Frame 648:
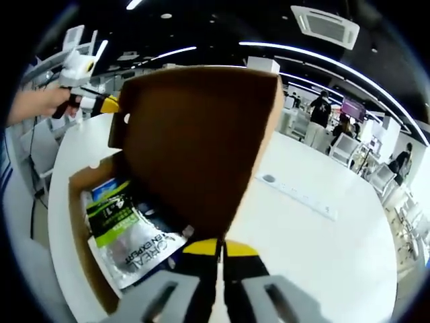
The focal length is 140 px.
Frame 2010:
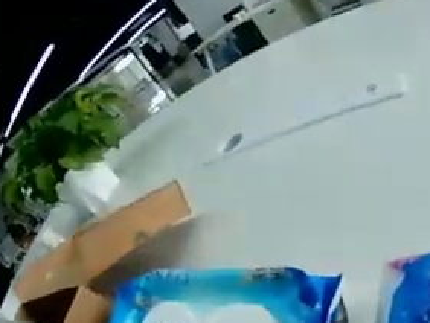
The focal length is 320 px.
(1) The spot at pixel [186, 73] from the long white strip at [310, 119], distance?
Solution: 19.0 feet
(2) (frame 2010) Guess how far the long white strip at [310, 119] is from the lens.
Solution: 1.3 feet
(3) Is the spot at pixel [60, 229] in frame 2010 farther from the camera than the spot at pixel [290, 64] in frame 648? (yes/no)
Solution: no
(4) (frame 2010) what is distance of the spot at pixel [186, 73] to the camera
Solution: 19.4 feet
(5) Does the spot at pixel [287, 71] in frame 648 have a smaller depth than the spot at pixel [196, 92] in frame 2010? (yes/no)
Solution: no
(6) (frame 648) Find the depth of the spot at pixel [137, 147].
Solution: 0.7 feet
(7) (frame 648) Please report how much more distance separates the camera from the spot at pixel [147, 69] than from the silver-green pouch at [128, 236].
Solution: 14.5 feet
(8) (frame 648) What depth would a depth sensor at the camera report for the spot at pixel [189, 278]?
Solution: 0.2 feet
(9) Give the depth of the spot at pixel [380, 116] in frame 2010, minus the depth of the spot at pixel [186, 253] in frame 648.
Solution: 0.7 feet
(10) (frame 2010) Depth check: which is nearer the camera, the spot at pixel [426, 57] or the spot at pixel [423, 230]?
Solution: the spot at pixel [423, 230]
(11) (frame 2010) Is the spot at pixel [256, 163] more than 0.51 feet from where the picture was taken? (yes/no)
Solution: yes
